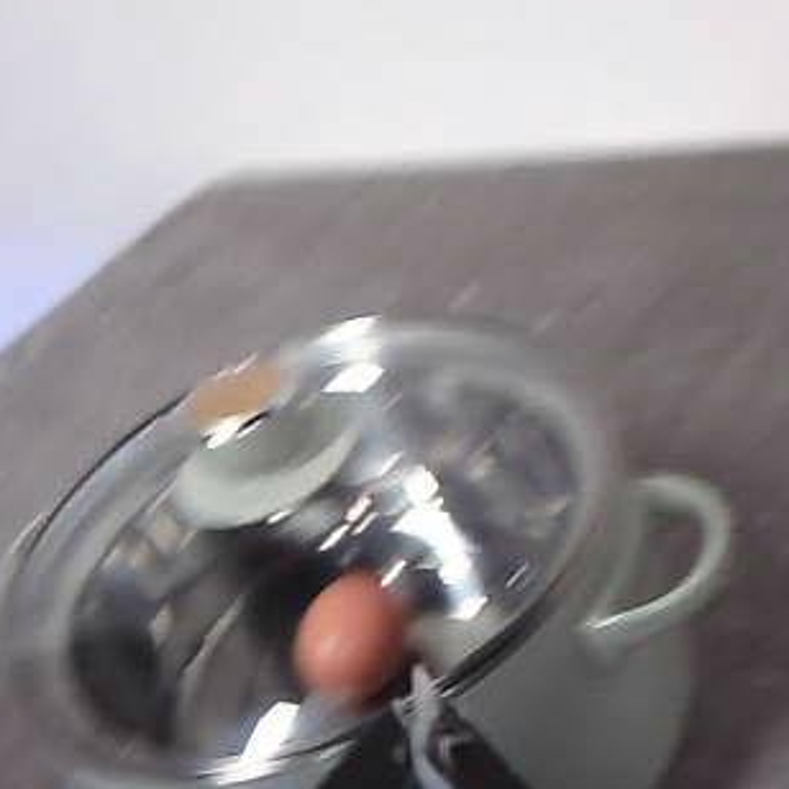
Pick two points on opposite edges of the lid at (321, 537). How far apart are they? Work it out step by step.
Real size ≈ 23.2 cm
Edges: (19, 680), (591, 410)
Size in the image = √((591 − 19)² + (680 − 410)²) = 633 px
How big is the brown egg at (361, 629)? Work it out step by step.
Real size ≈ 5.0 cm
Edges: (306, 685), (393, 598)
Size in the image = √((393 − 306)² + (685 − 598)²) = 123 px
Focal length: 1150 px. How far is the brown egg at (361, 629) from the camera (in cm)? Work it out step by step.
Depth = focal length × real size ÷ size in the image = 1150 × 5.0 ÷ 123 = 46.7 cm
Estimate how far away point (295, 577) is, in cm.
53.5
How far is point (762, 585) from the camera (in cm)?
50.9
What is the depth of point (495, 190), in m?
0.896
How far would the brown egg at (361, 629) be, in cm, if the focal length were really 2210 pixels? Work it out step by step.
Depth = focal length × real size ÷ size in the image = 2210 × 5.0 ÷ 123 = 89.8 cm
